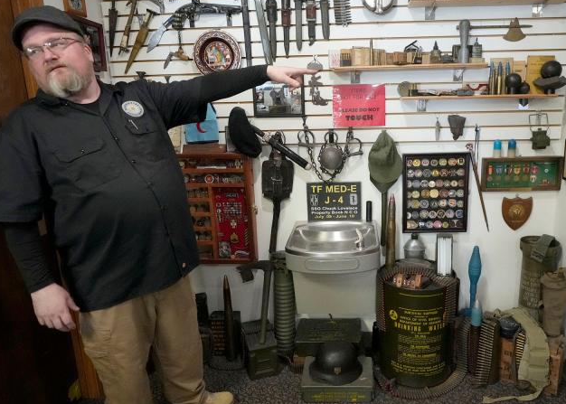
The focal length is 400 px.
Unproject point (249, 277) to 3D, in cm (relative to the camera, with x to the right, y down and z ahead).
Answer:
(-20, 48, 263)

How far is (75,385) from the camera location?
2.45 meters

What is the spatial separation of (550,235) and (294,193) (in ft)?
5.45

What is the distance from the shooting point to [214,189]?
2663 millimetres

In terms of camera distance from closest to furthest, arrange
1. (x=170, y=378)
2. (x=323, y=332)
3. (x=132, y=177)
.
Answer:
(x=132, y=177), (x=170, y=378), (x=323, y=332)

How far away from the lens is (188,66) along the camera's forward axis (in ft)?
8.56

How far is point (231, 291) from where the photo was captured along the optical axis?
2928mm

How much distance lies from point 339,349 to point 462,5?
6.99 feet

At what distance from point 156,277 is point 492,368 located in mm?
1931

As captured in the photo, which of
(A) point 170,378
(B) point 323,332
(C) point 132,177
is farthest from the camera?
(B) point 323,332

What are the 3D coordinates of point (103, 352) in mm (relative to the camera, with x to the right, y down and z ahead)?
(-765, 650, 1816)

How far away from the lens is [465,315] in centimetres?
248

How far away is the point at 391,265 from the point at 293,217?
0.71 metres

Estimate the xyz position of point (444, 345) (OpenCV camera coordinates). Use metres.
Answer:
(0.94, 0.83, 2.28)

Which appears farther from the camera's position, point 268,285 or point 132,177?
point 268,285

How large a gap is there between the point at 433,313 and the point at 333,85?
147cm

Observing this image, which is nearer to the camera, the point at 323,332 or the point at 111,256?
the point at 111,256

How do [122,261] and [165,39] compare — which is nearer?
[122,261]

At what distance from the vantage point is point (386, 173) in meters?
2.49

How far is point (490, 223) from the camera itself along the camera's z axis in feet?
8.36

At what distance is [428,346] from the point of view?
2.23 meters

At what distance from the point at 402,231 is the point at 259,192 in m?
0.99

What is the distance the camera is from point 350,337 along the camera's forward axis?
97.1 inches
